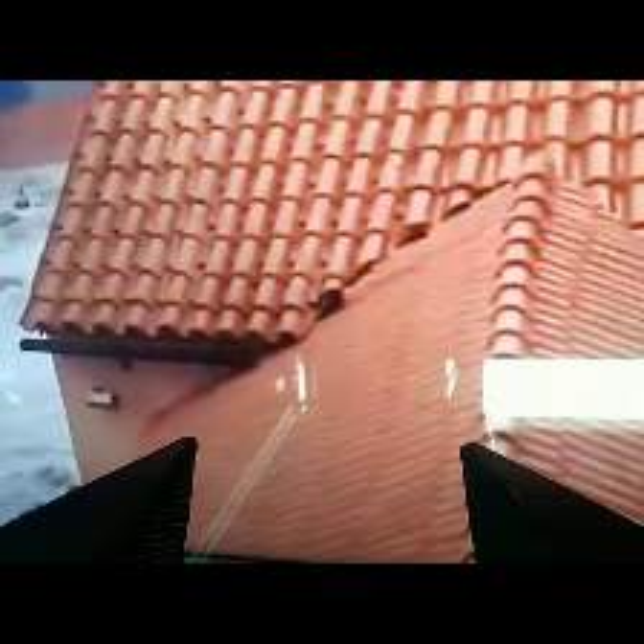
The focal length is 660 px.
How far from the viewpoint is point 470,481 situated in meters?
0.16

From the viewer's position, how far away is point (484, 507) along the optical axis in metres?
0.15

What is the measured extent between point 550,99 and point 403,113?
0.224 ft

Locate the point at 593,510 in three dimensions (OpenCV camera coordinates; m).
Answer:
(0.057, 0.028, 0.120)

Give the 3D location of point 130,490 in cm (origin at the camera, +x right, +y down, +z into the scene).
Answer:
(-2.9, 2.6, 12.8)

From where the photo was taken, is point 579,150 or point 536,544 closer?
point 536,544

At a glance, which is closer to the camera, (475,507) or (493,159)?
(475,507)

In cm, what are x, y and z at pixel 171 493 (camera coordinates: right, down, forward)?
(-2.5, 3.0, 14.7)

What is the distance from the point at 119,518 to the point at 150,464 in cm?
2.5

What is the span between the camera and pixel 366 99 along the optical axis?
1.093ft

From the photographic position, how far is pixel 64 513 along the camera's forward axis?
0.379 feet

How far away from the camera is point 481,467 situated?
0.15 m

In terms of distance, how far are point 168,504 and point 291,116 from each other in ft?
0.83

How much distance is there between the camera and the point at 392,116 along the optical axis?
332 mm

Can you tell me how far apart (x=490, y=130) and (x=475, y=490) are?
231mm

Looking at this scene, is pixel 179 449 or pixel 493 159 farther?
pixel 493 159

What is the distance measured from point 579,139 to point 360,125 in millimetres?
104

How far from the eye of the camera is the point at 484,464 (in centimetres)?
14.8

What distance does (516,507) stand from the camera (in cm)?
13.1

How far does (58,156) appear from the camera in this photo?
372 millimetres

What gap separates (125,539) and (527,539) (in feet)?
0.25
